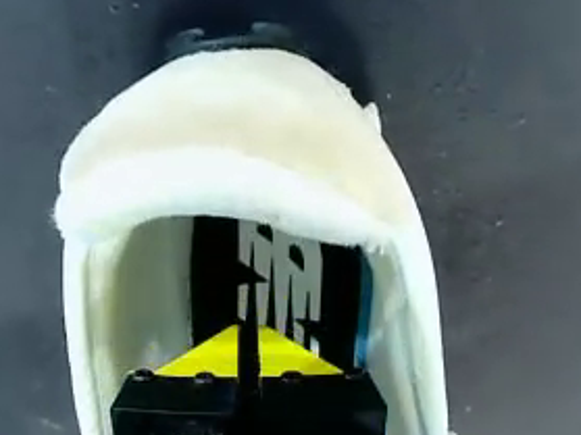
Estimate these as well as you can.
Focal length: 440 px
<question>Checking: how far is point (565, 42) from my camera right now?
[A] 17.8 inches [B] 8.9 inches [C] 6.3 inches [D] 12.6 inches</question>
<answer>C</answer>
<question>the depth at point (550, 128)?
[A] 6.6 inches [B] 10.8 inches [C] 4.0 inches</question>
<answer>A</answer>
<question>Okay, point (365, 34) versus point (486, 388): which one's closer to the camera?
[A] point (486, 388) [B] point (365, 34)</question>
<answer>B</answer>
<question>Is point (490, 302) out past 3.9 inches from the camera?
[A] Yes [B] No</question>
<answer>A</answer>
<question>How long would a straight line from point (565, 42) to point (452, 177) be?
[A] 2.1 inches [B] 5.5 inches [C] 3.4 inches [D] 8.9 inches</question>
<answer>C</answer>
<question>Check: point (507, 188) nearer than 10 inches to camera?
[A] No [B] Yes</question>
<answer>B</answer>
